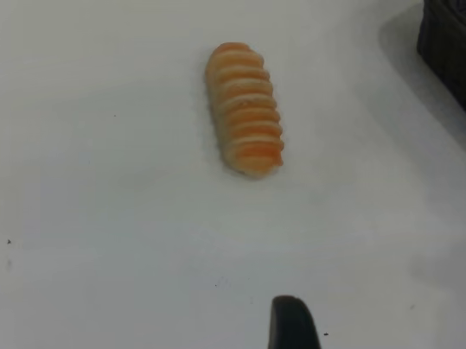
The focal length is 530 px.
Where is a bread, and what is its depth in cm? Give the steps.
Position in the image: (246, 110)
Opposite edges: (211, 118), (275, 102)
Span in the image = sqrt((275 - 211)^2 + (118 - 102)^2) = 66 px
Physical span ≈ 6.7 cm
Depth = focal length * physical span / span in the image = 530 * 6.7 / 66 = 53.8 cm
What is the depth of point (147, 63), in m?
0.565
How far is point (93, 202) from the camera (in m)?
0.502
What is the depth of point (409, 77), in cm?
59.0
